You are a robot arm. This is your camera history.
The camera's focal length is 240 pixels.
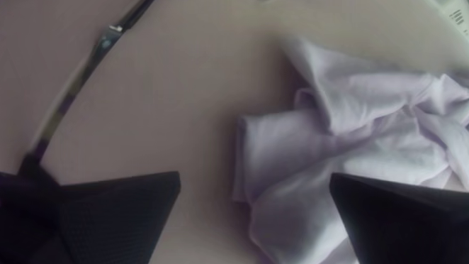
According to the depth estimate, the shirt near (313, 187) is 16 cm from the camera.
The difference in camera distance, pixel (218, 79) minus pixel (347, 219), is 13 cm.
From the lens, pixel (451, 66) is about 30 cm away.
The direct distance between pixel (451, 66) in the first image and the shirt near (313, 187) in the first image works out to 41 cm.
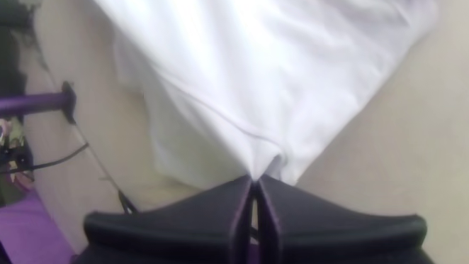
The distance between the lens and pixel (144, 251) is 4 cm.
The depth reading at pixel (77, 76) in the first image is 19 cm.
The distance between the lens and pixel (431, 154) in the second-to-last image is 20 cm.
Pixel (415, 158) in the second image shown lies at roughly 15 cm from the camera.
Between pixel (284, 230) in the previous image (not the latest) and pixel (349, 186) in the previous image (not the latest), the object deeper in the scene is pixel (284, 230) in the previous image (not the latest).
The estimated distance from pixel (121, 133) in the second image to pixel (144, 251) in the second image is 26 cm.
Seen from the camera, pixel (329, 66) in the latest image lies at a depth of 16 cm.
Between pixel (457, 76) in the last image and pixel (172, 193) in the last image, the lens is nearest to pixel (457, 76) in the last image.
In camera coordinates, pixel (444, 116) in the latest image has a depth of 13 cm.
